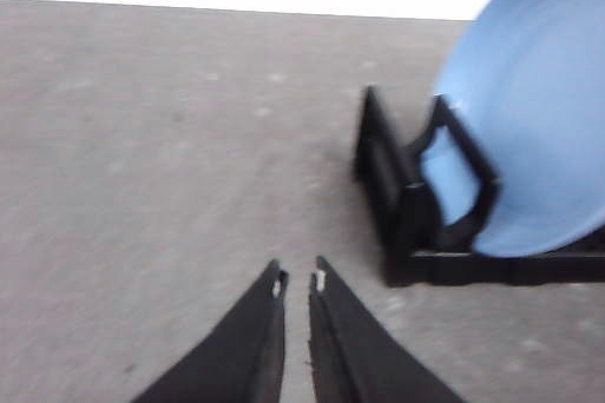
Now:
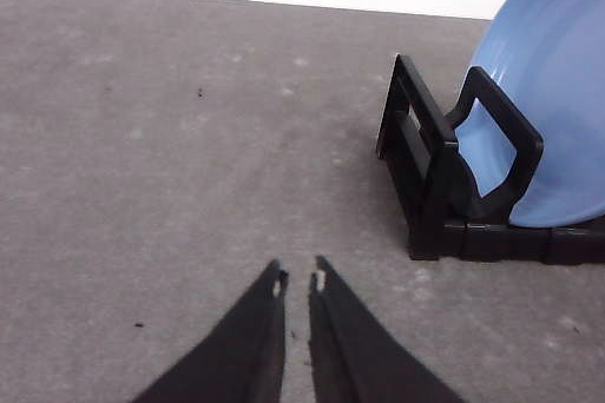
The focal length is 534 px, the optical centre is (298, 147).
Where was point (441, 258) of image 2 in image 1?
[414, 284]
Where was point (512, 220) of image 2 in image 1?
[476, 249]
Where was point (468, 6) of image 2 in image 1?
[438, 10]
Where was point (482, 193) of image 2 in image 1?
[449, 221]
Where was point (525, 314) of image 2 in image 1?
[489, 336]
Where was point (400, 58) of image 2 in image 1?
[370, 88]
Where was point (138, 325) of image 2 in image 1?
[130, 368]
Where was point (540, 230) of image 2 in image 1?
[503, 259]
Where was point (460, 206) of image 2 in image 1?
[428, 236]
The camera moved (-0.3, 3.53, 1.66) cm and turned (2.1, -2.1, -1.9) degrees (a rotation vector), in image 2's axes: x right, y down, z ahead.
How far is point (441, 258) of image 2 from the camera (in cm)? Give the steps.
Match in image 1: (414, 284)
Lens distortion: small
Corrected for the turn = (414, 284) rotated by (-2.1, 2.1, 1.9) degrees = (431, 311)
Disparity in y = 311 - 258 = 53 px
Pixels from centre = 311 - 147 = 164 px
Depth = (focal length * move down - pixels from centre * move ahead) / disparity = (534 * 3.53 - 164 * 1.66) / 53 = (1885.02 - 272.24) / 53 = 1612.78 / 53 = 30.4 cm
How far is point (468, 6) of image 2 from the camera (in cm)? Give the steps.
Match in image 1: (438, 10)
Lens distortion: small
Corrected for the turn = (438, 10) rotated by (-2.1, 2.1, 1.9) degrees = (462, 34)
Disparity in y = 34 - 6 = 28 px
Pixels from centre = 34 - 147 = -113 px
Depth = (focal length * move down - pixels from centre * move ahead) / disparity = (534 * 3.53 - (-113) * 1.66) / 28 = (1885.02 - (-187.58)) / 28 = 2072.6 / 28 = 74.0 cm
